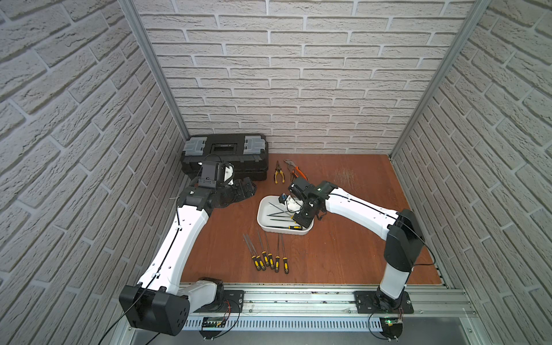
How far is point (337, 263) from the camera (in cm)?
85.0
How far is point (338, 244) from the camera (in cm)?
89.9
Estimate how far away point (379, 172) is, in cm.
115.4
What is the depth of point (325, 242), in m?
0.90
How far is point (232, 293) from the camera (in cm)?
76.8
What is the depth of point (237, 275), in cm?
81.7
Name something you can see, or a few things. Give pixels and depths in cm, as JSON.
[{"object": "flat file", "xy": [255, 259], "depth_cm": 84.8}, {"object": "aluminium mounting rail", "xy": [262, 302], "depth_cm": 76.8}]
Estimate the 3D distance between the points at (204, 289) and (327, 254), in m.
0.49
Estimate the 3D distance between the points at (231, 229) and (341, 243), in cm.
49.0
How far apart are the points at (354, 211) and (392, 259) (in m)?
0.14
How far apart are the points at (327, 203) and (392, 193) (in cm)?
65.6
